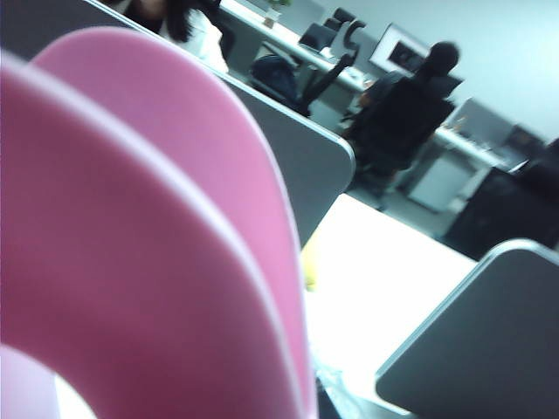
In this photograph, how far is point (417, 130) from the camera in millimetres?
3293

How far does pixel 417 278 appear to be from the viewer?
3.487ft

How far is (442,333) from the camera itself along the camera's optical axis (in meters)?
0.534

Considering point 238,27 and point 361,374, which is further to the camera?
point 238,27

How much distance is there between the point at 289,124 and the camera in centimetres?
45.8

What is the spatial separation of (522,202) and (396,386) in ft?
5.752

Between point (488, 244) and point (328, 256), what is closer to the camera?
point (328, 256)

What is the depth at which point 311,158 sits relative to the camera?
47.0 cm

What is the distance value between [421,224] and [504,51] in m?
2.171

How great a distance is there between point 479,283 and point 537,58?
189.86 inches

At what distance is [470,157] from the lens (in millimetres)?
4273

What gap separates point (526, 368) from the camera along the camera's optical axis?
1.745 ft

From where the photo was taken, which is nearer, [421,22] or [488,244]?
[488,244]

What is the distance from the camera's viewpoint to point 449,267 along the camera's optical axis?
4.008 ft

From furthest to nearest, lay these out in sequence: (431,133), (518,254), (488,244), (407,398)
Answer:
(431,133) → (488,244) → (407,398) → (518,254)

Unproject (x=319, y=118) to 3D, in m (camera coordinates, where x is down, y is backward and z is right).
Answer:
(-0.971, -4.276, 0.374)

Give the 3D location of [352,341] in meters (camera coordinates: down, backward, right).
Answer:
(0.243, -0.724, 0.123)

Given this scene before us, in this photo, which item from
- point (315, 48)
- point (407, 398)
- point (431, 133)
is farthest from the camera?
point (315, 48)

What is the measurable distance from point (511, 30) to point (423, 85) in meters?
2.211

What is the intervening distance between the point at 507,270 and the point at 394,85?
287.3 cm

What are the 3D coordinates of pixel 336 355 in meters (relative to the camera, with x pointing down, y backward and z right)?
(0.250, -0.675, 0.088)

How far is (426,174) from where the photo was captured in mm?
4400

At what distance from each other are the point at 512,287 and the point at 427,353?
5.66 inches
